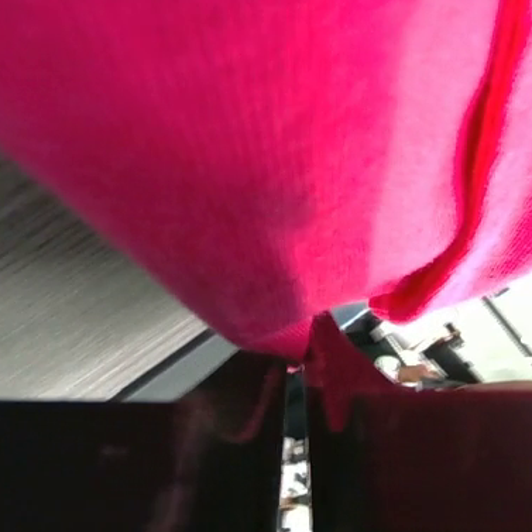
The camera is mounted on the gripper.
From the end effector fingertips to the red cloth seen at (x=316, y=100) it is 9 cm.
